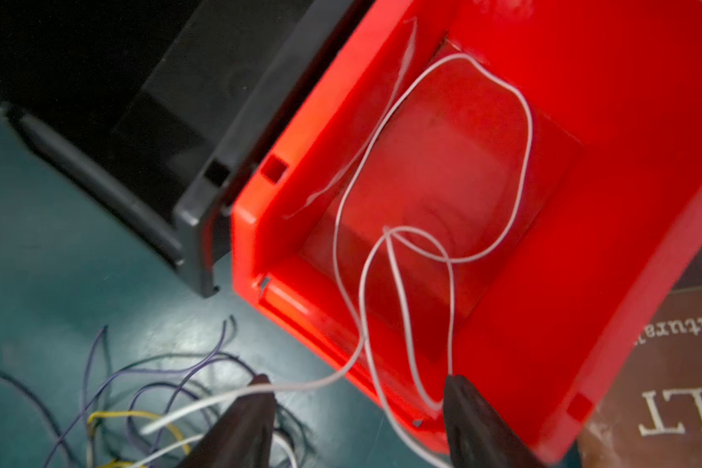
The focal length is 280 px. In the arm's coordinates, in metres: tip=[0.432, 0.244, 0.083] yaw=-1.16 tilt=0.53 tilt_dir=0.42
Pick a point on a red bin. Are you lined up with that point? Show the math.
Red bin: at (624, 65)
Spot straight below the gripper: (357, 366)
Gap right in the image ~ 0.116 m
Gap up in the image ~ 0.121 m
Image right, in the arm's axes = (cos(yaw), sin(yaw)) = (cos(-1.16), sin(-1.16)) = (0.399, -0.917)
Image up, in the arm's axes = (-sin(yaw), cos(yaw)) = (0.917, 0.399)
Move = gap right * image right + gap up * image up = 0.116 * (0.399, -0.917) + 0.121 * (0.917, 0.399) = (0.157, -0.058) m
Goal = tip + move = (0.432, 0.244) + (0.157, -0.058) = (0.589, 0.186) m
Length of the move = sqrt(0.157**2 + (-0.058)**2) = 0.167 m
Lined up (within 0.02 m)? 0.167 >= 0.02, so no
